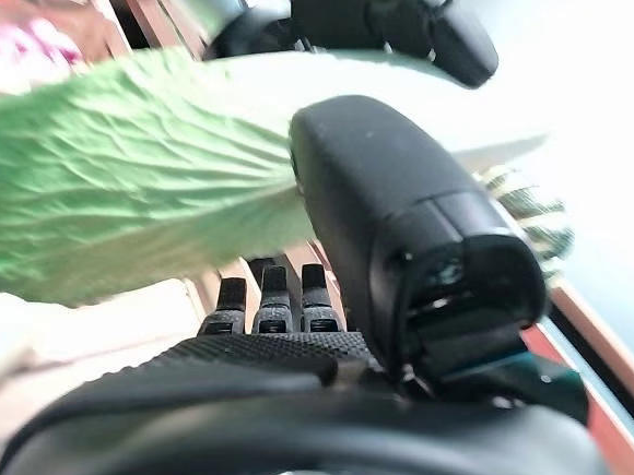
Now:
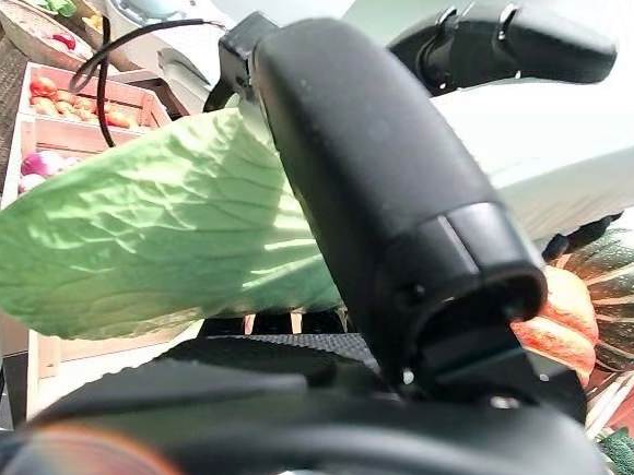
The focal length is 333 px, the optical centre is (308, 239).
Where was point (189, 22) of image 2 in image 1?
out of view
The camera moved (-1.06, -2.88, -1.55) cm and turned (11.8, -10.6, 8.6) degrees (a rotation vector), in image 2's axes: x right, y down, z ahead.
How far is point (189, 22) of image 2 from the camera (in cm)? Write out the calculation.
In image 1: out of view, so can't triangulate
Depth ≈ 20.2 cm
